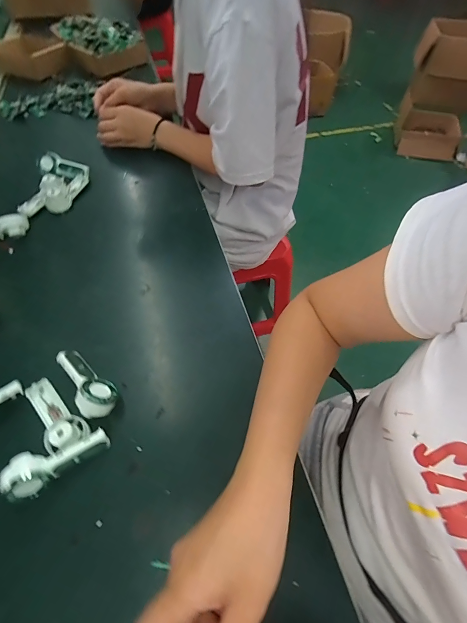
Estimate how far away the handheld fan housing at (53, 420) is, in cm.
31.9
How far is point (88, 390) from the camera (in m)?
0.321
